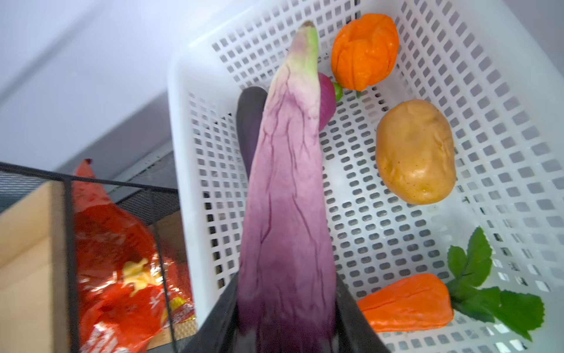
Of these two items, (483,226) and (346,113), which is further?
(346,113)

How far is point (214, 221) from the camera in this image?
18.2 cm

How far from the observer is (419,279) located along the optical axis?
176mm

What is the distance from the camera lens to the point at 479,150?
0.159 meters

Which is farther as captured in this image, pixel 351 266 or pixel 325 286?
pixel 351 266

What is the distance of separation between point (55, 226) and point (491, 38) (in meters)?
0.317

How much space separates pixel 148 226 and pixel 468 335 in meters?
0.310

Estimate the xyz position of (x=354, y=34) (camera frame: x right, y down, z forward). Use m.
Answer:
(0.070, -0.128, 0.199)

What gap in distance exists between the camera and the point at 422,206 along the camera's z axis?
0.676 ft

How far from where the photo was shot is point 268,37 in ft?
0.729

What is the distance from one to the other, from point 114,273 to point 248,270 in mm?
259

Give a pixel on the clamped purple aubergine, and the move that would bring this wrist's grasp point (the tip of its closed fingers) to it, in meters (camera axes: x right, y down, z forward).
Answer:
(287, 183), offset (0.002, -0.046, -0.029)

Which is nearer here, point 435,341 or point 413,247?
point 435,341

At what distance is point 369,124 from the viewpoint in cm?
23.5

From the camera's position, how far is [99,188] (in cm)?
20.4

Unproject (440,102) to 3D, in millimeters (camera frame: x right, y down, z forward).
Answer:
(143, -58, 182)

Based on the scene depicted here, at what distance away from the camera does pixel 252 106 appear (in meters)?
0.239

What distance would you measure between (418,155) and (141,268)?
0.301 m
